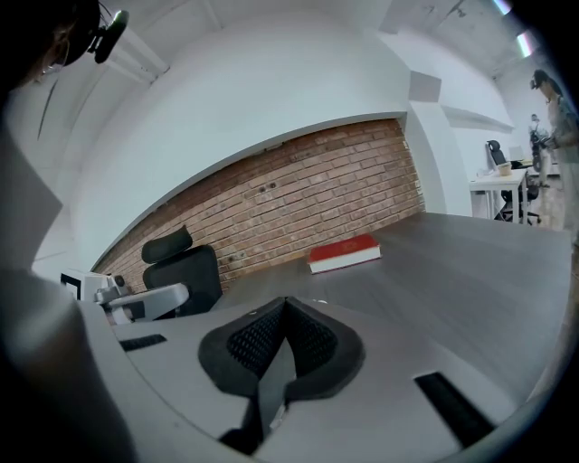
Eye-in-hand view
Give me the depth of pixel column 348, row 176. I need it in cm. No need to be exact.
81 cm

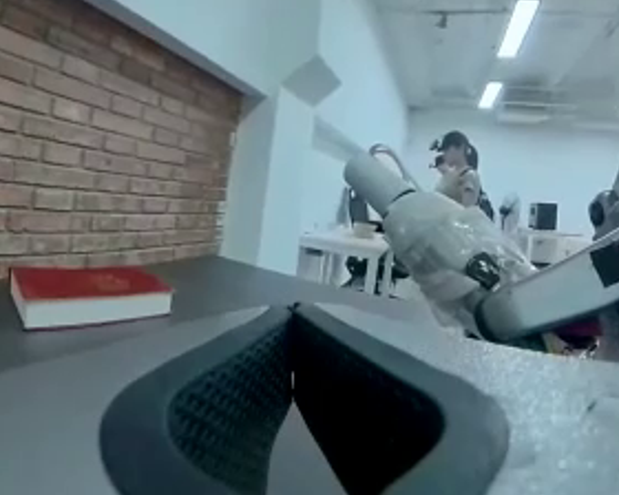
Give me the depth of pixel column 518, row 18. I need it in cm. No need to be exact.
231 cm

